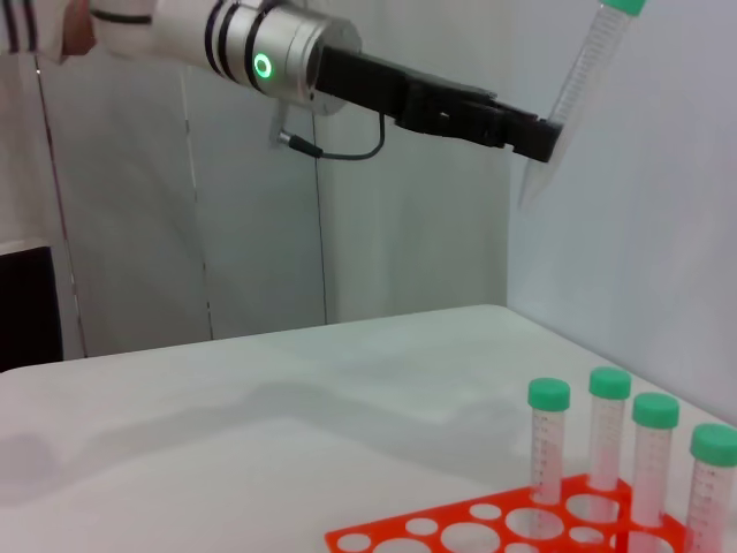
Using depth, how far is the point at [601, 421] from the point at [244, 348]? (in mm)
517 mm

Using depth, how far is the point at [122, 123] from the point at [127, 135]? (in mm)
26 mm

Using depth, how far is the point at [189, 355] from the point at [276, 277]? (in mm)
920 mm

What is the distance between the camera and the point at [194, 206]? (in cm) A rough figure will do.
164 cm

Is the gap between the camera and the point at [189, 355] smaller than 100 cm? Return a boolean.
True

